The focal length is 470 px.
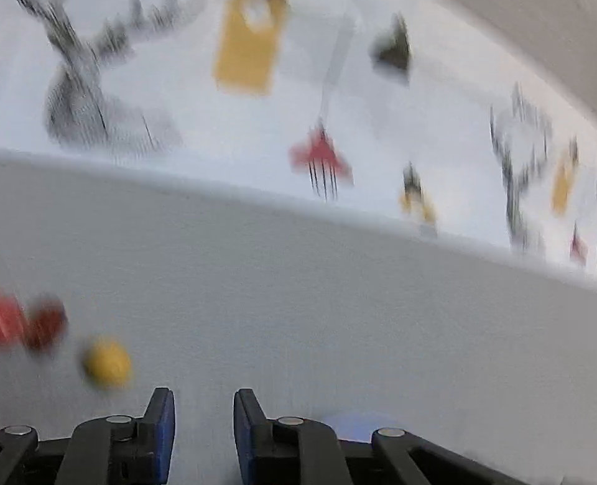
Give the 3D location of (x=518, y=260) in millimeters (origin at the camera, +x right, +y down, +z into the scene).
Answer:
(330, 19, 636)

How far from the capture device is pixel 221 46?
1.402 feet

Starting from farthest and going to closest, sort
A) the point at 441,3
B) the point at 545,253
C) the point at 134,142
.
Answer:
the point at 545,253
the point at 441,3
the point at 134,142

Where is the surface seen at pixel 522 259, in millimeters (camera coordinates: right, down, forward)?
(341, 18, 646)

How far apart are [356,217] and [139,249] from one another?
238 millimetres

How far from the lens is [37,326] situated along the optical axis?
23.0 cm

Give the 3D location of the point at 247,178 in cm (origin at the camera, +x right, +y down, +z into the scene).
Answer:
(-4.6, -6.0, 42.8)

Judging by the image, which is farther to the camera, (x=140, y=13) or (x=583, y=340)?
(x=583, y=340)

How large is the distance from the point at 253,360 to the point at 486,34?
514mm

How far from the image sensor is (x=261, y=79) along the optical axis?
45.3 cm

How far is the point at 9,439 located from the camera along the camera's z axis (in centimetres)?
7.6

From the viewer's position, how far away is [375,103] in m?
0.518

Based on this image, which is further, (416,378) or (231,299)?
(416,378)

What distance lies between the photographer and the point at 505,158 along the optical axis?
649 mm

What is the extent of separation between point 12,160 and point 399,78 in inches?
16.57

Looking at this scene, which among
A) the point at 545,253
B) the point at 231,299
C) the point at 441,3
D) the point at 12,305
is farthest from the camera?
the point at 545,253

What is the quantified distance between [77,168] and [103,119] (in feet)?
0.205

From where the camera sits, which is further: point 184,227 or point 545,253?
point 545,253

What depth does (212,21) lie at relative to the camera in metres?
0.417

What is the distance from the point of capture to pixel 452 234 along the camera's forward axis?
22.23 inches

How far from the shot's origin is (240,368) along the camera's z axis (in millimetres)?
306

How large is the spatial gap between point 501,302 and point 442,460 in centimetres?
50.8

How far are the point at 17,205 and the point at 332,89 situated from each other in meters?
0.343
